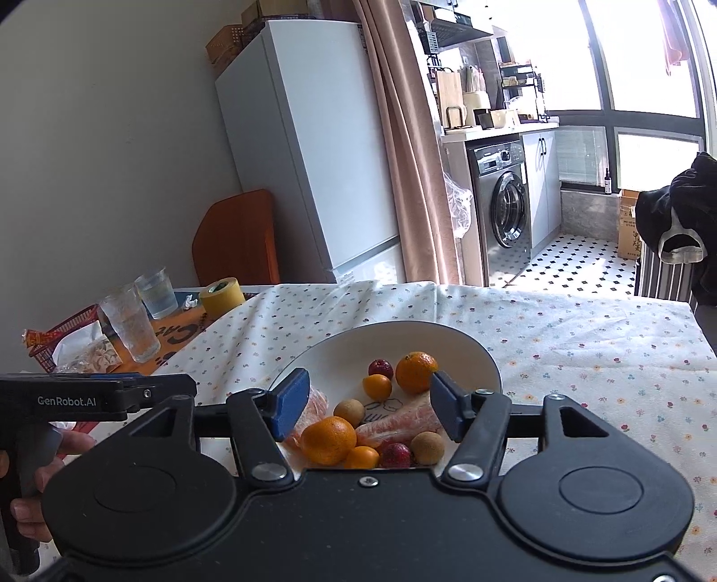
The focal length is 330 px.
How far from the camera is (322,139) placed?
96.3cm

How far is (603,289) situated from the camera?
1.57 metres

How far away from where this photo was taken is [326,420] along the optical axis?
24.3cm

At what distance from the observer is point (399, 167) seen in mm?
1159

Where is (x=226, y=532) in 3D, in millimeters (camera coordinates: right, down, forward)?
(-22, 37, 40)

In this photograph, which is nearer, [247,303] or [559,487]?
[559,487]

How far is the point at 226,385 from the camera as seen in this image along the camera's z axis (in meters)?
0.36

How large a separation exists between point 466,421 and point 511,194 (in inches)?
75.26

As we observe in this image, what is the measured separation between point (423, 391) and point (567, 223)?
2.69 metres

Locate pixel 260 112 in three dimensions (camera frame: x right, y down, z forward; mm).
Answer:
(-368, -628, 974)

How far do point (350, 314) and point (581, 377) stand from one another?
0.32 meters

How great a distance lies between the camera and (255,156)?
1129mm

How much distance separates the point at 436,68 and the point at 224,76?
97.8 centimetres

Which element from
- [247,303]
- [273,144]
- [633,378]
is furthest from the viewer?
[273,144]

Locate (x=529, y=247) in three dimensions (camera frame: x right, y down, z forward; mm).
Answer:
(1034, -312, 1963)

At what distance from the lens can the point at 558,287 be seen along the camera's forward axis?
1715 millimetres

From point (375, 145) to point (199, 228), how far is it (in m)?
0.79

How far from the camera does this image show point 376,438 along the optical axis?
24.4 cm

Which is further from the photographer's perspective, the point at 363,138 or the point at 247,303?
the point at 363,138

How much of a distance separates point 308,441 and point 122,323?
42.4 centimetres

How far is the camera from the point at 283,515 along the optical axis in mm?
45

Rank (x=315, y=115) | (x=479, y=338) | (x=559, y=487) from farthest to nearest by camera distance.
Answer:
(x=315, y=115), (x=479, y=338), (x=559, y=487)

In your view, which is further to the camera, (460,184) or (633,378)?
(460,184)
